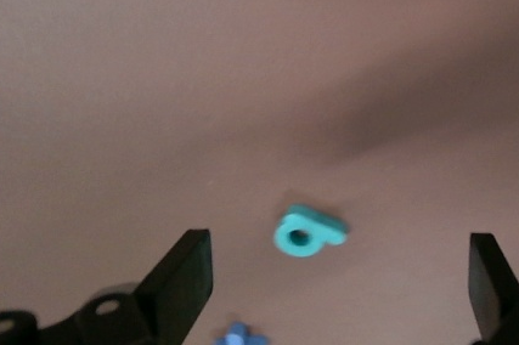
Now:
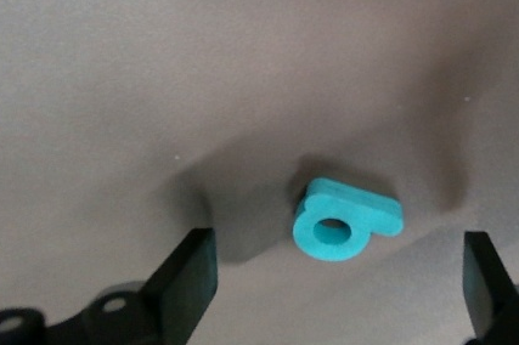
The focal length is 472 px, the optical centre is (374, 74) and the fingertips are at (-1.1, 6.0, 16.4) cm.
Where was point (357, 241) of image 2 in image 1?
[315, 245]
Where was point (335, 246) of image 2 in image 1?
[300, 247]
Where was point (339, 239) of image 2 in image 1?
[304, 243]
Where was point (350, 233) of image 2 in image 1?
[311, 240]
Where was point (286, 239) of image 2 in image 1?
[268, 239]
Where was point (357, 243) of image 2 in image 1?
[315, 247]
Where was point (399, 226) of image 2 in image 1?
[343, 238]
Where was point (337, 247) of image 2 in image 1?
[301, 247]
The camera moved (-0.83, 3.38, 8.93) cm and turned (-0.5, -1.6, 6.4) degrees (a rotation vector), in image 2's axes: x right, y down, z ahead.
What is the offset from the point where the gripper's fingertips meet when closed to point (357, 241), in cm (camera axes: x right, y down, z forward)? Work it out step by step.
In image 1: (315, 245)
Lens distortion: small
Without the rotation = (315, 245) rotated by (0.5, 1.6, -6.4) degrees = (348, 245)
Disparity in x = 348 - 357 = -9 px, too small to triangulate
Estimated depth ~ 14.6 cm
Right of the camera = (x - centre x) * depth / focal length = (357 - 374) * 14.6 / 472 = -0.5 cm
Down from the camera = (y - centre y) * depth / focal length = (241 - 74) * 14.6 / 472 = 5.2 cm
Offset = (right, down, depth) - fingertips = (-0.5, 5.2, 14.6) - (-1.1, 6.0, 16.4) = (0.6, -0.8, -1.8) cm
Between the fingers? yes
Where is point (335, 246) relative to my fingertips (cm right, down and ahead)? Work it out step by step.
In image 1: (300, 247)
Lens distortion: small
Without the rotation = (300, 247) rotated by (0.5, 1.6, -6.4) degrees = (333, 248)
Disparity in x = 333 - 335 = -2 px, too small to triangulate
Estimated depth ~ 14.7 cm
Right of the camera = (x - centre x) * depth / focal length = (335 - 374) * 14.7 / 472 = -1.2 cm
Down from the camera = (y - centre y) * depth / focal length = (246 - 74) * 14.7 / 472 = 5.4 cm
Offset = (right, down, depth) - fingertips = (-1.2, 5.4, 14.7) - (-1.1, 6.0, 16.4) = (-0.1, -0.6, -1.7) cm
Between the fingers? yes
